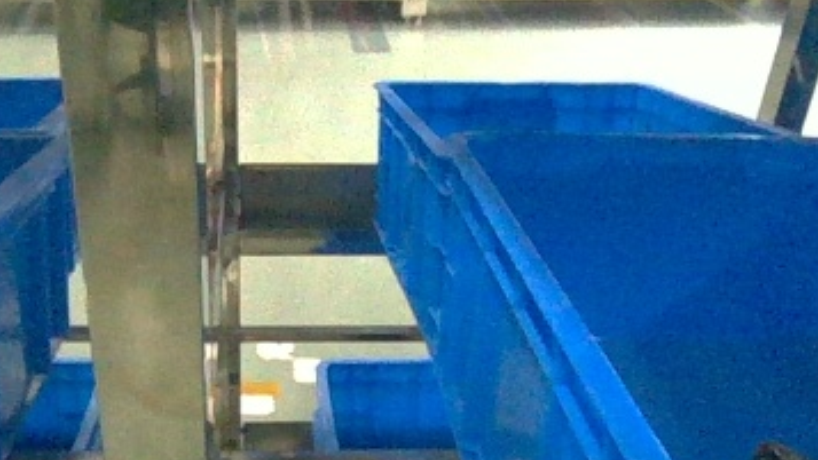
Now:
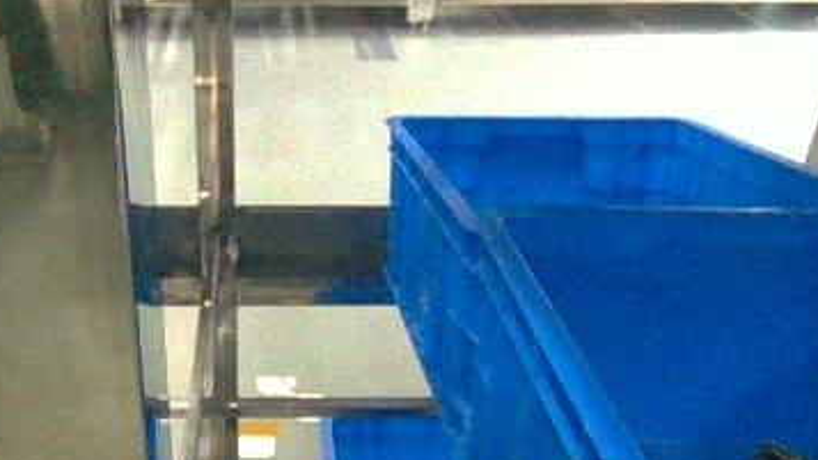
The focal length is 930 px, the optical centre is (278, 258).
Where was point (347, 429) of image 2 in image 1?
[340, 374]
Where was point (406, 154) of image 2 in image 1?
[391, 110]
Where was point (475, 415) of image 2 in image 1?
[444, 312]
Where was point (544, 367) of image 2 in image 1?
[493, 240]
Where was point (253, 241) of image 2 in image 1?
[253, 197]
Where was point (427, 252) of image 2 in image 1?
[408, 189]
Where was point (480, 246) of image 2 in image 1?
[449, 167]
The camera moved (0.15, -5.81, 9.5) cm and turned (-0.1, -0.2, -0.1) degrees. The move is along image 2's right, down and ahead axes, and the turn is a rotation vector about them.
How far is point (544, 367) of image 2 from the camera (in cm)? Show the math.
Match in image 1: (493, 240)
Lens distortion: small
With the camera's turn undone = (493, 240) rotated by (0.1, 0.2, 0.1) degrees = (496, 239)
Shift in y = 239 - 367 = -128 px
Pixels from centre = 239 - 258 = -19 px
Depth = (focal length · move down - pixels from centre · move ahead) / shift = (930 · (-5.81) - (-19) · 9.5) / (-128) = (-5403.3 - (-180.5)) / (-128) = -5222.8 / (-128) = 40.8 cm
